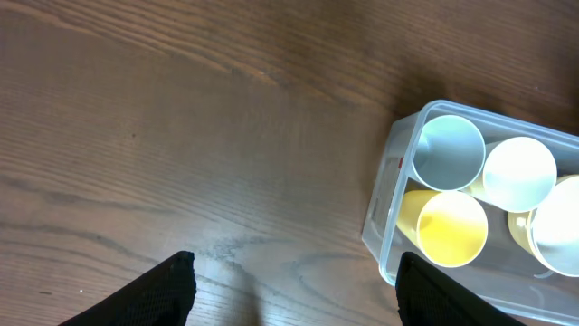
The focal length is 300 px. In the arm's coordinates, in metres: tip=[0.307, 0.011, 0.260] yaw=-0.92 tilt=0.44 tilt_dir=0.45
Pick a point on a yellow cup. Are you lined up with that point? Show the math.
Yellow cup: at (443, 223)
Where the gripper would land: (269, 184)
Error right in the picture ≈ 0.190 m
Error up in the picture ≈ -0.036 m
Picture right, in the arm's axes = (cos(yaw), sin(yaw)) = (cos(-0.92), sin(-0.92)) = (0.606, -0.796)
Picture up, in the arm's axes = (-sin(yaw), cos(yaw)) = (0.796, 0.606)
Move = error right × picture right + error up × picture up = 0.190 × (0.606, -0.796) + (-0.036) × (0.796, 0.606) = (0.086, -0.173) m
Target = tip + move = (0.307, 0.011) + (0.086, -0.173) = (0.393, -0.162) m
Length of the move = √(0.086² + (-0.173)²) = 0.193 m
Lined up (within 0.02 m)? 0.193 ≥ 0.02, so no
